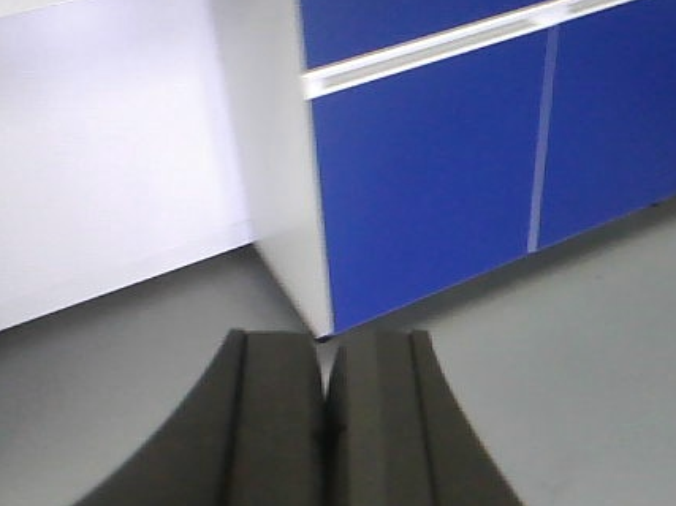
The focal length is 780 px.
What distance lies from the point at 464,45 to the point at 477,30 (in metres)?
0.025

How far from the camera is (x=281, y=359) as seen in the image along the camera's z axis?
0.111 m

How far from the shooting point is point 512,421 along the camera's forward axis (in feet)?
3.801

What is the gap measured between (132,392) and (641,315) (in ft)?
2.777

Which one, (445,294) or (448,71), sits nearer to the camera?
(448,71)

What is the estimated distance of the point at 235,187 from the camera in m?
1.412

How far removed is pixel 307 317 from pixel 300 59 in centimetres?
50.1

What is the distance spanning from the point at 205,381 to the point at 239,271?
1397mm

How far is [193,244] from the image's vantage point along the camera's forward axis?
1.429m

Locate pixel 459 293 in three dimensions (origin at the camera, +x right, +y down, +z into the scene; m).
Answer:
(0.222, 0.073, 1.441)

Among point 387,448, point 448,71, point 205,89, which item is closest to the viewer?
point 387,448

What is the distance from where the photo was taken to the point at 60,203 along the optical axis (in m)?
1.286

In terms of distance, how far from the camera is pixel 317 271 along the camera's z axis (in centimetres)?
120.1

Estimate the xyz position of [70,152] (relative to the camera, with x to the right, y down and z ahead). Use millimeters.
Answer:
(-427, -161, 1240)

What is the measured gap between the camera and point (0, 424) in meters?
1.259

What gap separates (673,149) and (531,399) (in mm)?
557

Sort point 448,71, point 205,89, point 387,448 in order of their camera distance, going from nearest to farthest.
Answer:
point 387,448
point 448,71
point 205,89

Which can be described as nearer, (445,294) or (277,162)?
(277,162)

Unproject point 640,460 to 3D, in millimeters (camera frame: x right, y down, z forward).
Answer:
(412, 282, 1106)

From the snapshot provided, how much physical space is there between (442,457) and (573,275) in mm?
1422

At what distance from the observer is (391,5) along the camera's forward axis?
3.137 feet

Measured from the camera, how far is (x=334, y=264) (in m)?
1.173
